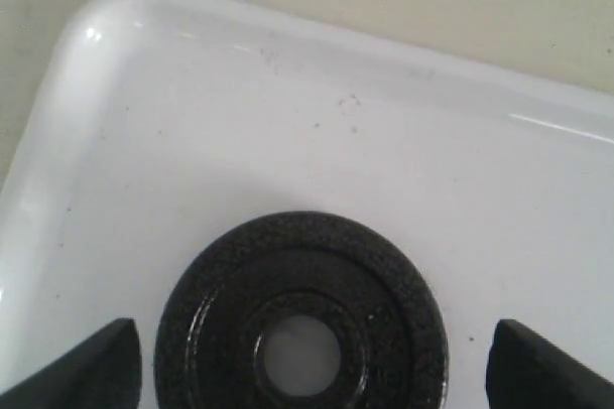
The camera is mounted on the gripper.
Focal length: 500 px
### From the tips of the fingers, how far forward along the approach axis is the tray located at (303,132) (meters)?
Approximately 0.077 meters.

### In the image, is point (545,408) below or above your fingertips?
Point (545,408) appears below the fingertips in the image.

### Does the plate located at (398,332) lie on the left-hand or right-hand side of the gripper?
Right, I think.

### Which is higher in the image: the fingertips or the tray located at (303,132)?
In the image, the tray located at (303,132) appears higher than the fingertips.

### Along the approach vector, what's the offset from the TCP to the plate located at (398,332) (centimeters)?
Around 2.5 centimeters forward.

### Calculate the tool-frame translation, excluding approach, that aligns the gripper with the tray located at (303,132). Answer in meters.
It's 0.005 meters left and 0.039 meters up in the gripper's frame.

